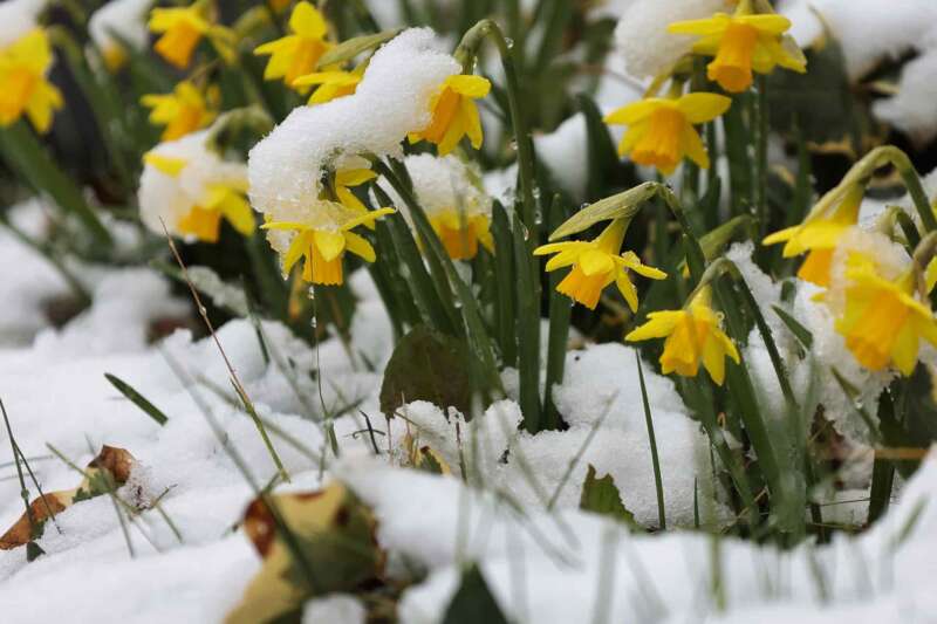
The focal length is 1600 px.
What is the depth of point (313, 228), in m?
0.65
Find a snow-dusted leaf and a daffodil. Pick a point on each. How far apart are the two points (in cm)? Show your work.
Snow-dusted leaf: at (426, 372), depth ≈ 72.0 cm
Daffodil: at (741, 46), depth ≈ 69.0 cm
Gap across the image ≈ 19.7 cm
Depth gap = 72.0 − 69.0 = 3.0 cm
Distance = √(gap across the image² + depth gap²) = √(19.7² + 3.0²) = 19.9 cm
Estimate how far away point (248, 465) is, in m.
0.73
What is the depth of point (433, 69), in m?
0.66
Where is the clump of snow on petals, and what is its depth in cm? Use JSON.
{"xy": [349, 127], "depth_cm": 65.4}
